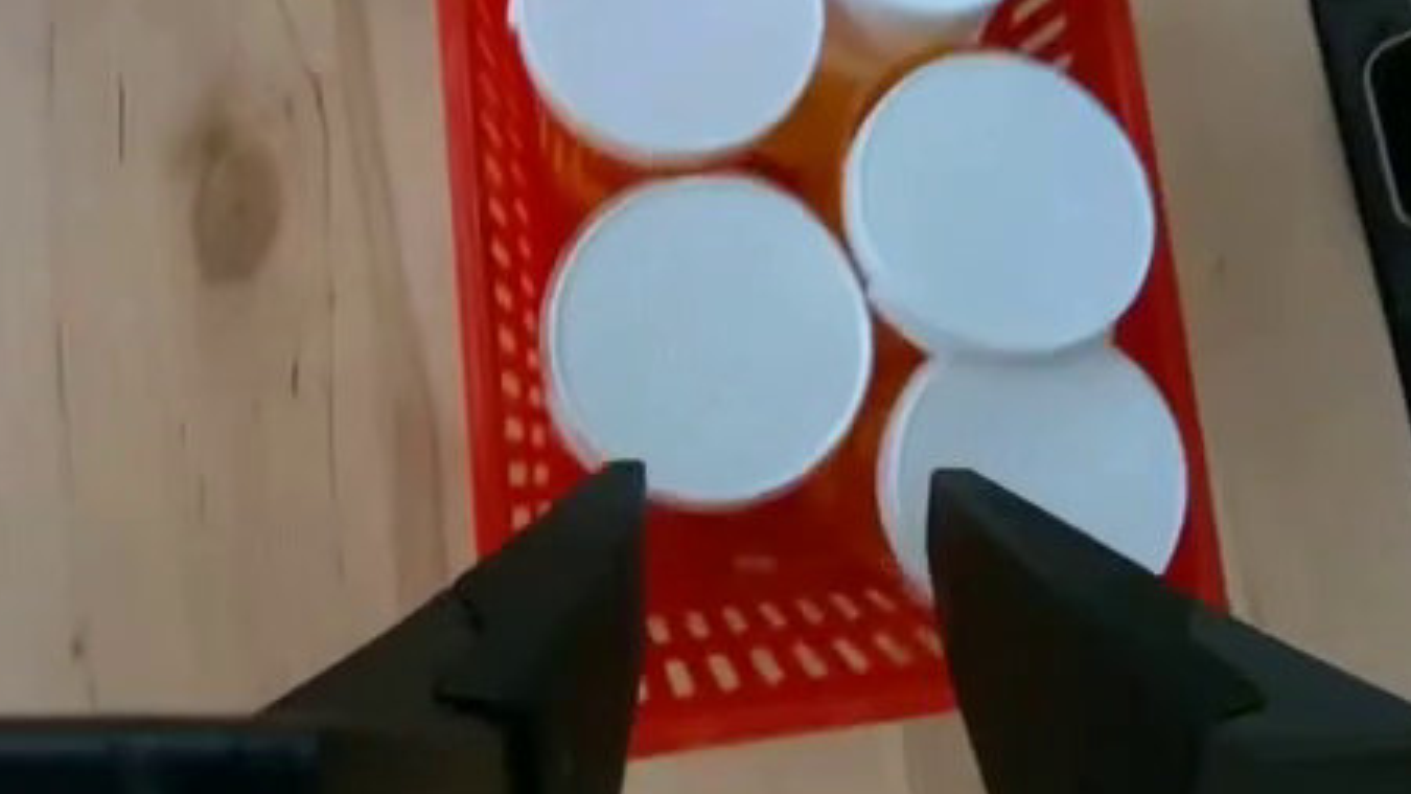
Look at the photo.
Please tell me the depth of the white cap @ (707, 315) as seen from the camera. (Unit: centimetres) 13.9 cm, roughly.
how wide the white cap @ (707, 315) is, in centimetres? My estimate is 4.5 cm.
